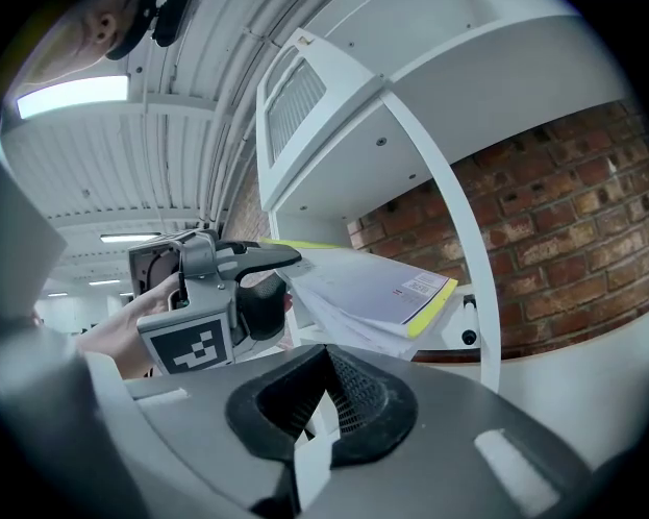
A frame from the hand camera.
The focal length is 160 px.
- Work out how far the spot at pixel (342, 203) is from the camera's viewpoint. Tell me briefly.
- From the lens, the spot at pixel (342, 203) is about 331 mm away.
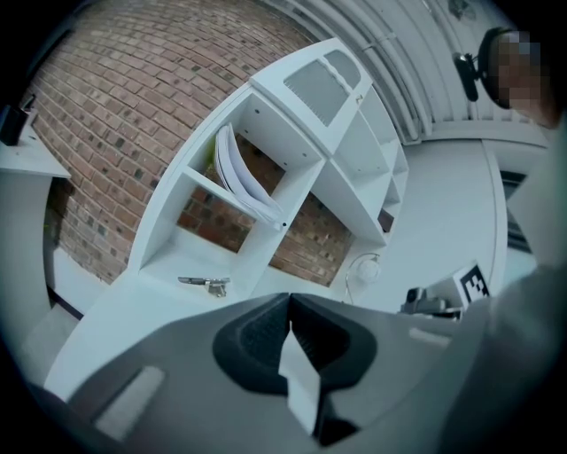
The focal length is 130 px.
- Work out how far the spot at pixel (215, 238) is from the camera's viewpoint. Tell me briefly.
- From the lens, the spot at pixel (215, 238) is about 537 mm away.
